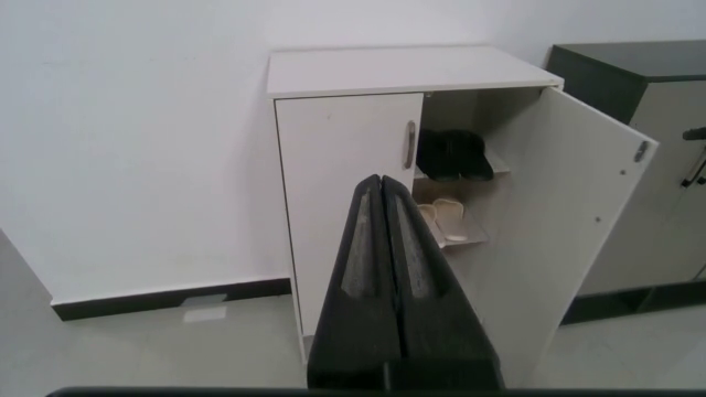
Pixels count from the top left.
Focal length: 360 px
camera to pixel (x=562, y=235) distance pls Answer: 70.6 cm
Given pixel (x=167, y=173) and pixel (x=25, y=293), return the one farther from the camera. Answer: pixel (x=25, y=293)
Give me the depth of pixel (x=73, y=214). Answer: 92.8 cm
What's the distance from my viewpoint to pixel (x=314, y=300)? Answer: 88.8 cm
What's farther from the viewpoint: pixel (x=548, y=25) or pixel (x=24, y=98)? Answer: pixel (x=548, y=25)
How long would a straight line from pixel (x=314, y=300) to pixel (x=25, y=293) be? Answer: 105.8 cm
